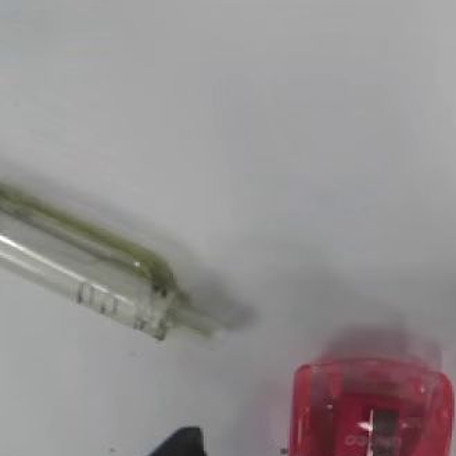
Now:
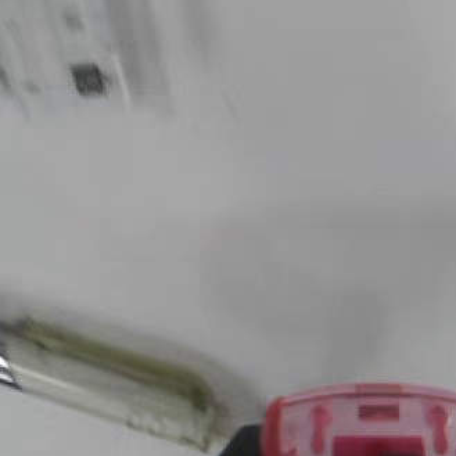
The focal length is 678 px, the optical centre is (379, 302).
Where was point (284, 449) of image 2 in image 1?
moved
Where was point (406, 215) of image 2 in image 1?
[397, 101]
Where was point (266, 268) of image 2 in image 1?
[244, 145]
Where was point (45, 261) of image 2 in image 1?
[8, 112]
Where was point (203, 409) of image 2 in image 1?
[162, 293]
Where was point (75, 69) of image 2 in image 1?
out of view
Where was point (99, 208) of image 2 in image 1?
[71, 58]
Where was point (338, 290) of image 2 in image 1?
[319, 179]
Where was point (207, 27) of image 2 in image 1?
out of view
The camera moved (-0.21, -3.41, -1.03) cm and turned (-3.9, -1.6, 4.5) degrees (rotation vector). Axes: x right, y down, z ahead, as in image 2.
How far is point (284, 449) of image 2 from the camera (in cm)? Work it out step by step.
Match in image 1: it moved, so can't triangulate
Estimated depth: about 10.4 cm
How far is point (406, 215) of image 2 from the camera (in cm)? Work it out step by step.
Match in image 1: (397, 101)
Lens distortion: small
Corrected for the turn = (397, 101) rotated by (3.9, 1.6, -4.5) degrees = (399, 48)
Parallax in y = 48 - 215 = -167 px
Pixels from centre = 48 - 302 = -254 px
Depth = (focal length * move down - pixels from centre * move ahead) / parallax = (678 * (-3.41) - (-254) * (-1.03)) / (-167) = (-2311.98 - 261.62) / (-167) = -2573.6 / (-167) = 15.4 cm
